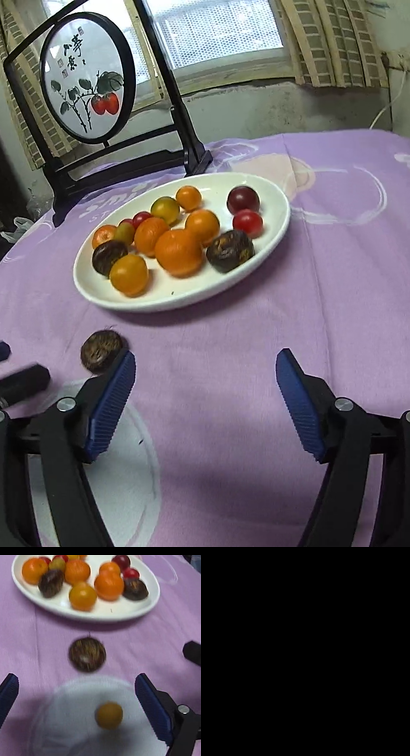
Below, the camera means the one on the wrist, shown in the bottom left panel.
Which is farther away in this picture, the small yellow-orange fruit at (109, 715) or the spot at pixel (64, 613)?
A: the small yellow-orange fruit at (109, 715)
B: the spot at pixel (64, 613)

B

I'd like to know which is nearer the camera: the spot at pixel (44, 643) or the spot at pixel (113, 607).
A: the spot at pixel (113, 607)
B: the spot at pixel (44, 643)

B

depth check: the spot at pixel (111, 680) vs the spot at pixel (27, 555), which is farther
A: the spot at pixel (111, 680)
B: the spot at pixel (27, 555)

B

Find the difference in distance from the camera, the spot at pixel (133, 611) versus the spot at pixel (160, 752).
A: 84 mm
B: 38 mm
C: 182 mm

A

